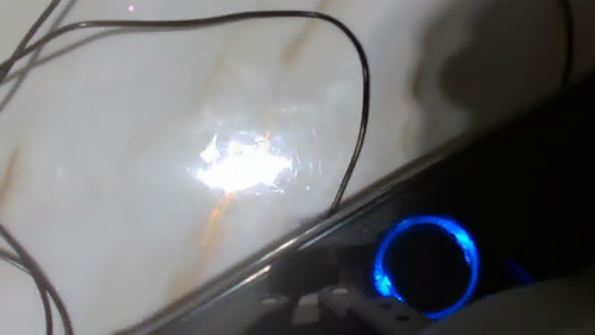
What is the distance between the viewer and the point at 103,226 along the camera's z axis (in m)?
0.280

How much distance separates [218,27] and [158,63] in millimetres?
30

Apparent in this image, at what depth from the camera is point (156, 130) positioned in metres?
0.277

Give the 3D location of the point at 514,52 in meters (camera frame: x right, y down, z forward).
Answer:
(0.094, -0.050, 0.268)

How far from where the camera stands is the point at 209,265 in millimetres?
278

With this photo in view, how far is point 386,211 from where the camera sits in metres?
0.227

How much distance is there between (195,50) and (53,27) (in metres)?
0.062

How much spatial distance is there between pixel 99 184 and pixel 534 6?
204 mm

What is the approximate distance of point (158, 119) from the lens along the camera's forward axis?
276mm

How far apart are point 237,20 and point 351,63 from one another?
0.053 m

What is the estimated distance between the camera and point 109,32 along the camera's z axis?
0.276 meters

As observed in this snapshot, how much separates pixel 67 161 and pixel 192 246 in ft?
0.214

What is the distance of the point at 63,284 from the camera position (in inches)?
11.10

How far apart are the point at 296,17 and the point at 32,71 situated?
11.6 centimetres

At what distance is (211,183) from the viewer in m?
0.277

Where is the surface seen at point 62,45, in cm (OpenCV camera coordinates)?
(-10.1, -5.3, 27.7)

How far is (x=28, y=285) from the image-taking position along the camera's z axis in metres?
0.283

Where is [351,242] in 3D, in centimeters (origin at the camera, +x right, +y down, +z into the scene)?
(2.0, 2.7, 22.9)
